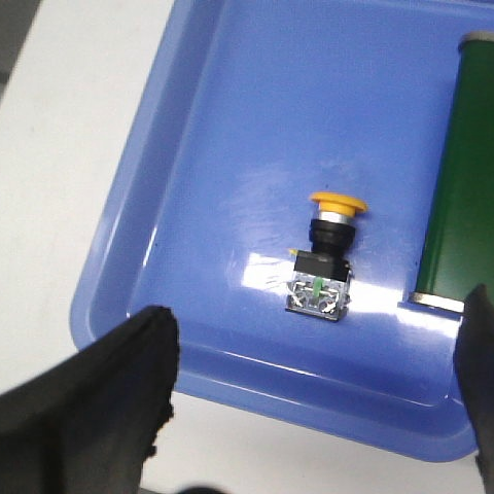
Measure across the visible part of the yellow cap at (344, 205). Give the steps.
Physical size ≈ 3.6 cm
Endpoints: (310, 197), (366, 210)
Size in the image = sqrt((366 - 310)^2 + (210 - 197)^2) = 57 px
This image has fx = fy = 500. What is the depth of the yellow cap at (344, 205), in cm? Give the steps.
Distance from the camera = focal length * physical size / size in the image = 500 * 3.6 / 57 = 31.6 cm
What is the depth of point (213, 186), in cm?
35.8
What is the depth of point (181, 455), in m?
0.320
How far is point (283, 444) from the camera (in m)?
0.314
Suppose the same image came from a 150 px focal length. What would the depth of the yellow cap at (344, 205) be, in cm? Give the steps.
Distance from the camera = focal length * physical size / size in the image = 150 * 3.6 / 57 = 9.5 cm
